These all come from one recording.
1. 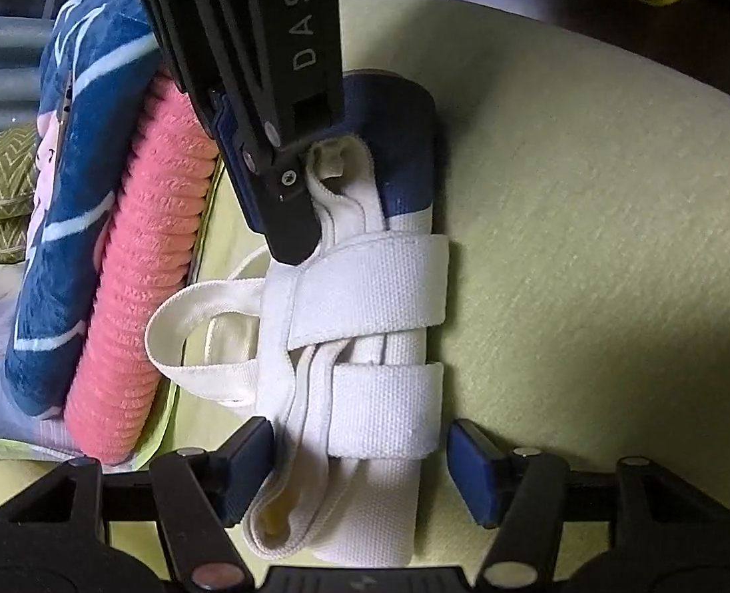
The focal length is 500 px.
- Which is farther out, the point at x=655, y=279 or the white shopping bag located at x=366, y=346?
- the white shopping bag located at x=366, y=346
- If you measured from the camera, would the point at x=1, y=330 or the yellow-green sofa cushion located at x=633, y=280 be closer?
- the yellow-green sofa cushion located at x=633, y=280
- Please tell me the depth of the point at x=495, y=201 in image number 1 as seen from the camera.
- ~6.1 inches
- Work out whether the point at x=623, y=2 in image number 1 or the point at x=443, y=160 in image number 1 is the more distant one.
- the point at x=623, y=2 in image number 1
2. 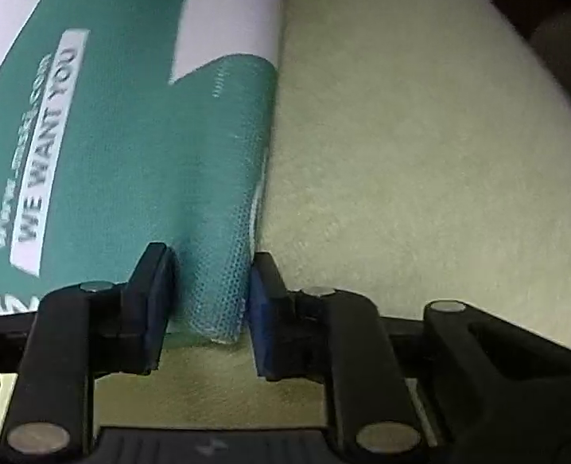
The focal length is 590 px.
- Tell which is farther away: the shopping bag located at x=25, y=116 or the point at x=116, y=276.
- the shopping bag located at x=25, y=116
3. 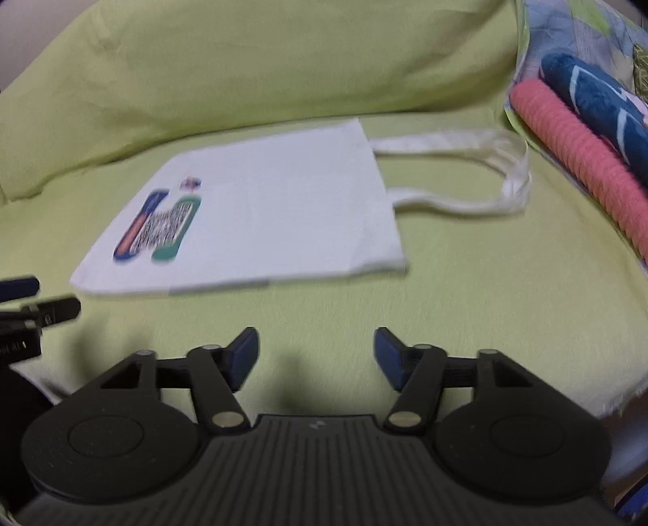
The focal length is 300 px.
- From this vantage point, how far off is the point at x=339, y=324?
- ~8.3 inches
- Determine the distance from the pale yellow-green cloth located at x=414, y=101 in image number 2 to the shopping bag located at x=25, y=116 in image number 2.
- ~5.6 inches
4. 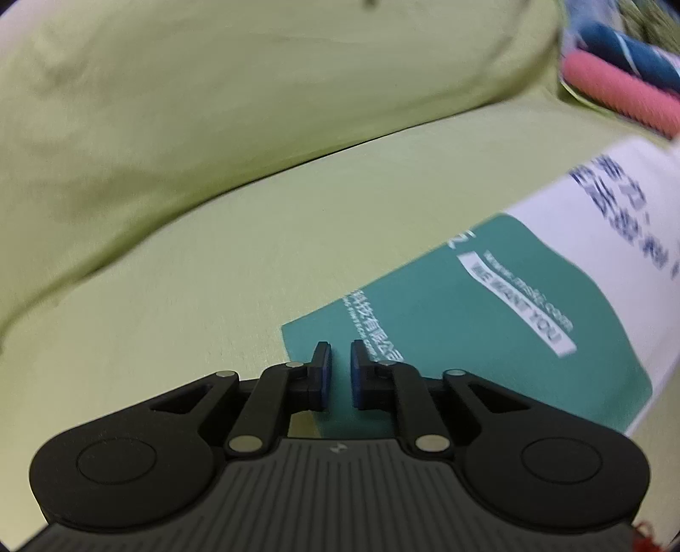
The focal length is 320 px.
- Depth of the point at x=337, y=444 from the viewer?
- ~2.5 inches
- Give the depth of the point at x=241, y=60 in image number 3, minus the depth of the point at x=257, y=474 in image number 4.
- 17.9 inches
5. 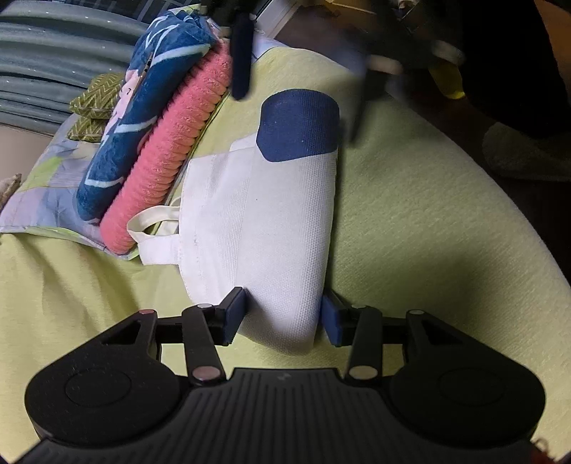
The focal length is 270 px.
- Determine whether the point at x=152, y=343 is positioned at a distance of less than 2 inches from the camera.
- no
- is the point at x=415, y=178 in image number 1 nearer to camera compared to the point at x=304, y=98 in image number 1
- no
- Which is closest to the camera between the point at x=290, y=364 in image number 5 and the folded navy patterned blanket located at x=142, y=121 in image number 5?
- the point at x=290, y=364 in image number 5
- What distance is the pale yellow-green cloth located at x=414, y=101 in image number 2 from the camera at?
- ~7.2 inches
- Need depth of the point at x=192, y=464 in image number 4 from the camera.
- ~2.0 inches
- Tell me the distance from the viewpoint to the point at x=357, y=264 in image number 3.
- ~9.4 inches
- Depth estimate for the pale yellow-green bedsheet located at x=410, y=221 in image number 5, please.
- ~5.4 inches
